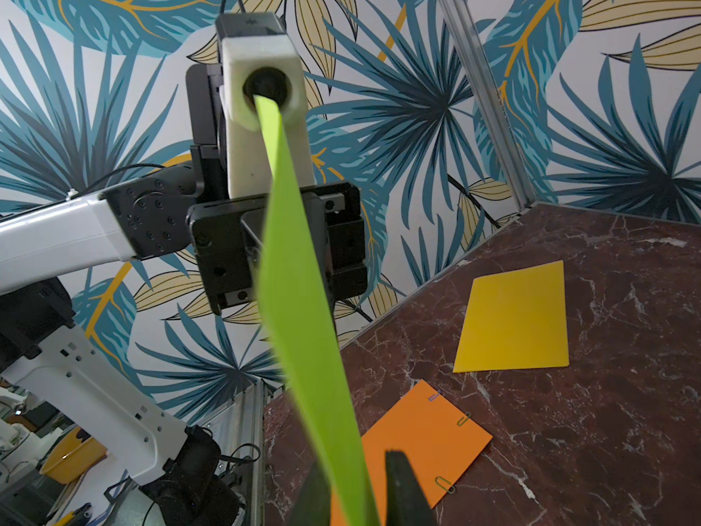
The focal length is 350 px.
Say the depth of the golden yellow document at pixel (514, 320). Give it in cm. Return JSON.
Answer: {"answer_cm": 51.6}
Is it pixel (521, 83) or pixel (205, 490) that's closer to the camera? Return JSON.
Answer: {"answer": "pixel (205, 490)"}
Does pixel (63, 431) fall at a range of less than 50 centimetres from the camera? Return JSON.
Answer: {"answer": false}
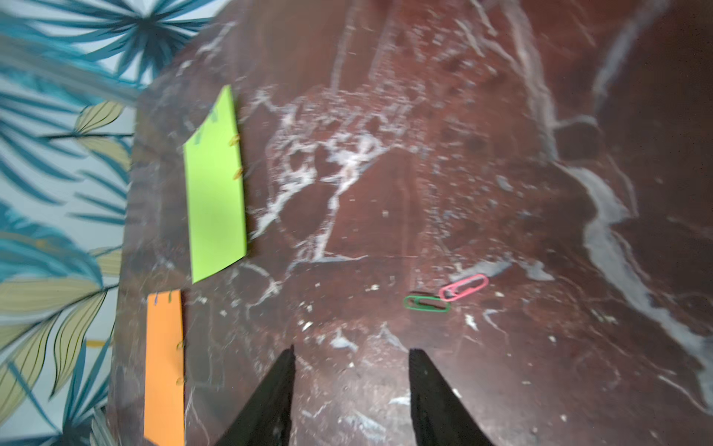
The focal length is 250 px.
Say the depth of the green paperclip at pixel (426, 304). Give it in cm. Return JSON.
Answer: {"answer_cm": 16.2}
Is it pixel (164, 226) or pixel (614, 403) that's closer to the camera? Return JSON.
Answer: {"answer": "pixel (614, 403)"}
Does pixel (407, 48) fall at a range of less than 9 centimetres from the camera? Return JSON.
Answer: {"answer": false}
